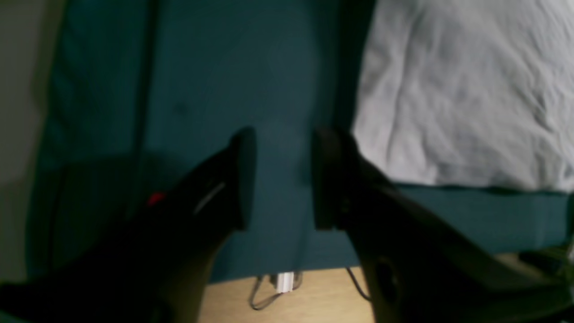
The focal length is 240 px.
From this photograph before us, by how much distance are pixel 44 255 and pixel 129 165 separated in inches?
2.13

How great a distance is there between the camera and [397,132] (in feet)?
0.54

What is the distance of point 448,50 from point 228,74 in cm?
15.6

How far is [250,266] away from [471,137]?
0.19m

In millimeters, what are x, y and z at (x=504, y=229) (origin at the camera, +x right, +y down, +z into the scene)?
(212, 66, 240)

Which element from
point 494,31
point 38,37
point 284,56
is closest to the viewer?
point 38,37

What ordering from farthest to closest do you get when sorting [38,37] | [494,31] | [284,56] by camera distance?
1. [494,31]
2. [284,56]
3. [38,37]

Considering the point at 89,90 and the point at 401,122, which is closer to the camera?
the point at 89,90

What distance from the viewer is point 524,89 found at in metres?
0.22

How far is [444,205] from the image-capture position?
0.667 feet

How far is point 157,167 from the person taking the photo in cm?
12.2

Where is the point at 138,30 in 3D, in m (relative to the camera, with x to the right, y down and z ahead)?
(-0.071, -0.062, 0.112)

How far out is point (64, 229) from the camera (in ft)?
0.36

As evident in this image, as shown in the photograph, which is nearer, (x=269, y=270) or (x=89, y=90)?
(x=89, y=90)

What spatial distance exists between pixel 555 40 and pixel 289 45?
0.976 ft

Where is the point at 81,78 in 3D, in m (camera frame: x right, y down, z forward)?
(-0.093, -0.038, 0.106)

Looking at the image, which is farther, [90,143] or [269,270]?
[269,270]

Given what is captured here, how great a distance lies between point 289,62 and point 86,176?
118mm

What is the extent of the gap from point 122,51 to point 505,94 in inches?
11.12

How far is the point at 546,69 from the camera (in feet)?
0.78

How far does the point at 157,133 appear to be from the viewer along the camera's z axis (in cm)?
12.0

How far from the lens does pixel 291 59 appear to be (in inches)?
5.69

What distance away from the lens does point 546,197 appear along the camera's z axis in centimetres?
26.2
